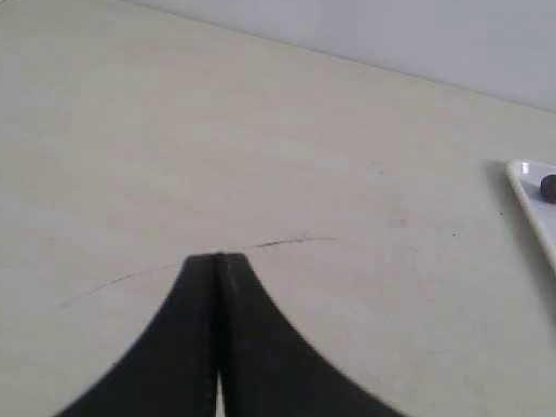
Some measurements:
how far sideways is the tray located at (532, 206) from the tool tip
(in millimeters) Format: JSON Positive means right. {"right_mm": 271}
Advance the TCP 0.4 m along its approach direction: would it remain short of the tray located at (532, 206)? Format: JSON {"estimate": false}
